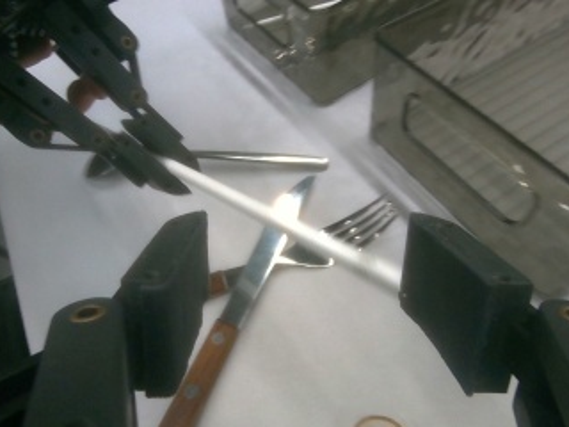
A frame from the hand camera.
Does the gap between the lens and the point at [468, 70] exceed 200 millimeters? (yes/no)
Yes
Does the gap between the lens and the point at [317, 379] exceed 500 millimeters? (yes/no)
No
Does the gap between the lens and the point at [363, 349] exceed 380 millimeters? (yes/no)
No
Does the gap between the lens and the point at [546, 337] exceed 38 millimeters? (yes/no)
Yes
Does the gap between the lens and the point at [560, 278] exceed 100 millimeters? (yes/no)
Yes
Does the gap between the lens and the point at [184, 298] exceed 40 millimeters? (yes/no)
Yes
